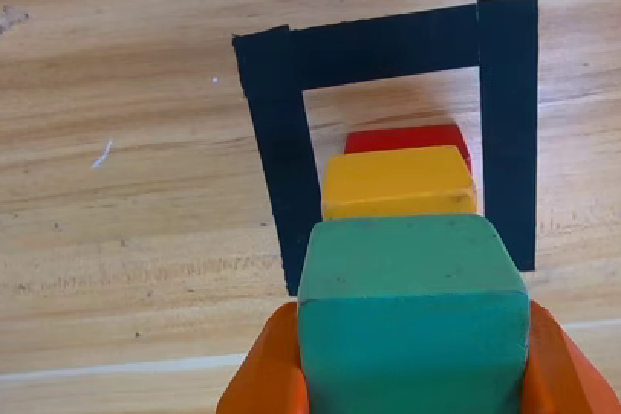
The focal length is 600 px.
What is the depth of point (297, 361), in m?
0.12
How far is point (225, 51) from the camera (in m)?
0.21
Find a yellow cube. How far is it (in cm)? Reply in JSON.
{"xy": [409, 182], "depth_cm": 16.0}
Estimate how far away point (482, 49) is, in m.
0.20
